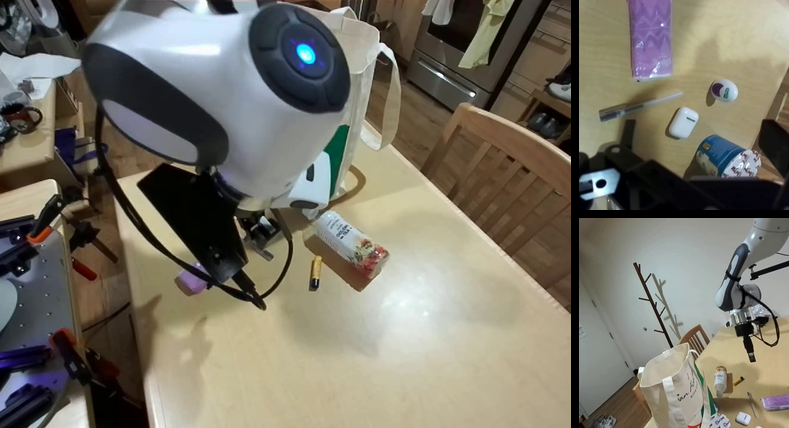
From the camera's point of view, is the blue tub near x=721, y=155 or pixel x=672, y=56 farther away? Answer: the blue tub near x=721, y=155
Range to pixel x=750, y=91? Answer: about 19 inches
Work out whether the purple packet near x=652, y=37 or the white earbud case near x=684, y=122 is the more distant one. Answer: the white earbud case
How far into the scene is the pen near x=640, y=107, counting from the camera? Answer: about 13 inches
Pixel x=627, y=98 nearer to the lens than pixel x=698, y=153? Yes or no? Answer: yes
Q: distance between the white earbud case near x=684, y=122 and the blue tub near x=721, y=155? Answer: about 3 inches
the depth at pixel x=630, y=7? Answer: about 11 inches
